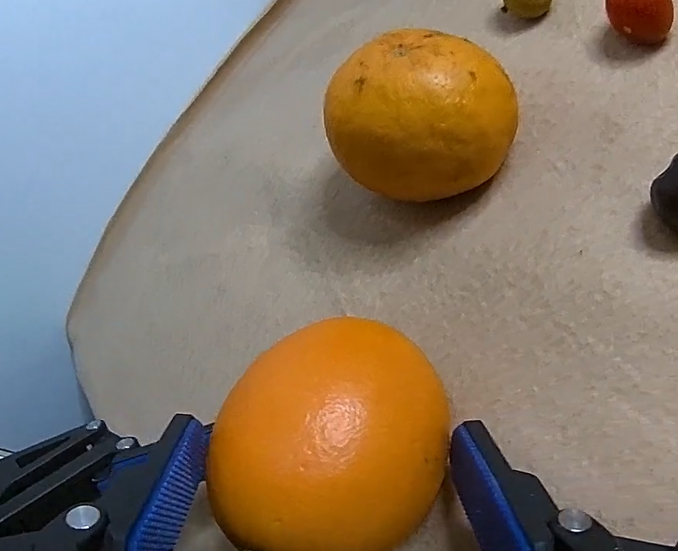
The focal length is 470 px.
- How far from the camera would you say point (299, 381) is? A rough figure will do.
- The distance between the camera and point (299, 381) comes out to 109 millimetres.
- Could you estimate how far point (229, 480) is from the camera? A rough figure will do.
- In camera coordinates, point (229, 480) has a depth of 101 millimetres.
- Estimate depth: point (127, 535). A rough figure will do.
- Relative to the camera, point (127, 535) sits at a depth of 66 millimetres.
- What's the distance from my viewpoint to point (130, 203)? A rough figure will do.
- From where the picture was taken, point (130, 203) is about 325 millimetres away.
